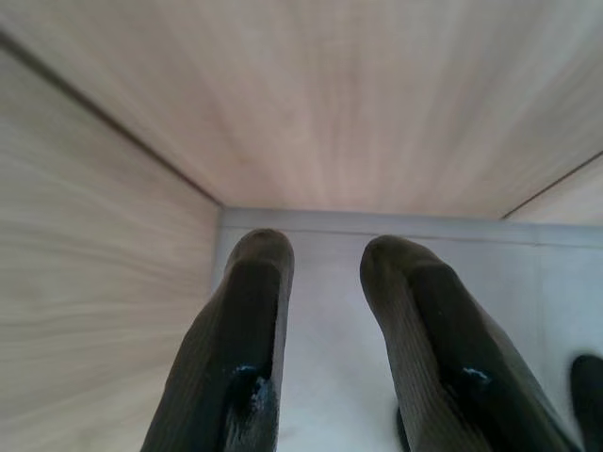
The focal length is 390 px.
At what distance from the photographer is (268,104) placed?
31.1cm

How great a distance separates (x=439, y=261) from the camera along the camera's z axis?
0.080 metres

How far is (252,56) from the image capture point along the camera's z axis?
0.822ft

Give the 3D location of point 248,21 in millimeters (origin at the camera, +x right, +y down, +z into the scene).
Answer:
(-31, -114, 219)

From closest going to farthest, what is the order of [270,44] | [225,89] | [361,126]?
[270,44] → [225,89] → [361,126]

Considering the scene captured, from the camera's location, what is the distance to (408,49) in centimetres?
23.2

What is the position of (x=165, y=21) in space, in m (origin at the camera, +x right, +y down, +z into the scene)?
(-0.080, -0.116, 0.223)

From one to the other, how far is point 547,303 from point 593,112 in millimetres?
438

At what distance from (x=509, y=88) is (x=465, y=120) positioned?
0.162 ft

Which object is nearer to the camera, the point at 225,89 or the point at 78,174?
the point at 225,89

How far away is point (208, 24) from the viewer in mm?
223

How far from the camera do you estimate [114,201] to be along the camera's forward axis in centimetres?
38.5

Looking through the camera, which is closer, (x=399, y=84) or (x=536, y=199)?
(x=399, y=84)

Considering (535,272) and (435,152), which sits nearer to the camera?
(435,152)

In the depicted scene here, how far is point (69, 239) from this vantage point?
328mm

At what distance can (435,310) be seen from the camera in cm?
6.5

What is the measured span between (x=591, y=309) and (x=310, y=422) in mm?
492

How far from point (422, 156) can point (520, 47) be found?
0.575 ft

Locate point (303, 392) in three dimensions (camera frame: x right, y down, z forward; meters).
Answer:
(0.003, 0.288, 0.629)

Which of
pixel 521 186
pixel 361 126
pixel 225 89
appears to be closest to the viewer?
pixel 225 89

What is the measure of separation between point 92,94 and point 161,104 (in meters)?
0.054

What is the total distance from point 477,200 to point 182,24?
450mm

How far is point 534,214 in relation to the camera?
0.587 metres
